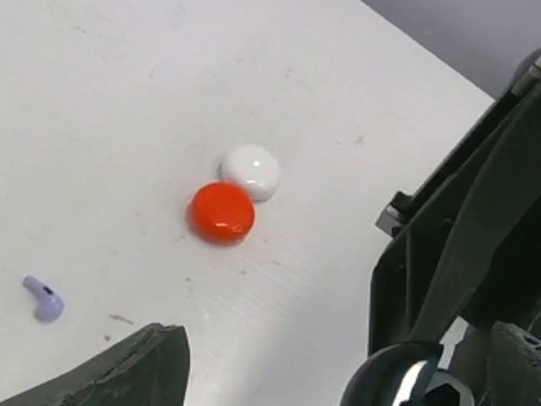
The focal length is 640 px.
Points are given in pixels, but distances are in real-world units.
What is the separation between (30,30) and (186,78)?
0.127 meters

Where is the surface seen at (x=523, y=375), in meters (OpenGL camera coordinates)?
(0.049, -0.033, -0.116)

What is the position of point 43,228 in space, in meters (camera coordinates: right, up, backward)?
(-0.153, -0.018, -0.447)

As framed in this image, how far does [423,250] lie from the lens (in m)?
0.222

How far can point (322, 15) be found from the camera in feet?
2.299

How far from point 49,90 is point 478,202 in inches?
15.91

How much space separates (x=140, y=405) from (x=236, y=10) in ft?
1.897

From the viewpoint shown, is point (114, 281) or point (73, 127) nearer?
point (114, 281)

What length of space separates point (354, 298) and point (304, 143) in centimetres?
15.5

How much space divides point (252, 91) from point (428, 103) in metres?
0.207

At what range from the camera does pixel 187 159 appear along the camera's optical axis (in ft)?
1.721

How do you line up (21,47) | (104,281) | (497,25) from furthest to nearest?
1. (497,25)
2. (21,47)
3. (104,281)

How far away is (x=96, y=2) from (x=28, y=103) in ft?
0.445

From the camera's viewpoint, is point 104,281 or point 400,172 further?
point 400,172

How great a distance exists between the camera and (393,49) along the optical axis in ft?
2.356

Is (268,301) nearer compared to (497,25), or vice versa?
(268,301)

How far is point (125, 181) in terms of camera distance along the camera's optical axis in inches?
19.36

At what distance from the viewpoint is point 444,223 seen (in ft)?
0.720

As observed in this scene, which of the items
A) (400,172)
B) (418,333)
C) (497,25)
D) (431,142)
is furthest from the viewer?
(497,25)

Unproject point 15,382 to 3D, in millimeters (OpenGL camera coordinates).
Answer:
(-151, -107, -384)

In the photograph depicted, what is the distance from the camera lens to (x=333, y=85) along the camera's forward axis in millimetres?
644

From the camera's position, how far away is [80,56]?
546mm

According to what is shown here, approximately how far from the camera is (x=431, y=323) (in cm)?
19.1
